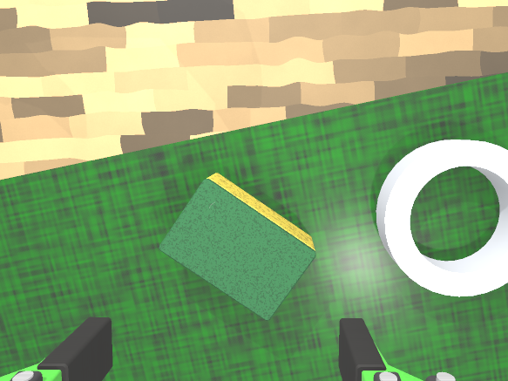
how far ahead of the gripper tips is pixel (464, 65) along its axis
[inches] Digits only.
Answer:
5.8
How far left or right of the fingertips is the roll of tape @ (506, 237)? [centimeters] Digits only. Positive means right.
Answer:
+18.4
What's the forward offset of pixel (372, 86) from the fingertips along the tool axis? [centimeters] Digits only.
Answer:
14.8
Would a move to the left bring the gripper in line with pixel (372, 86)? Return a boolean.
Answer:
False
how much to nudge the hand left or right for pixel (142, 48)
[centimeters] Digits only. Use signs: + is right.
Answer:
-8.1
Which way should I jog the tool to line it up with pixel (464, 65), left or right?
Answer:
right
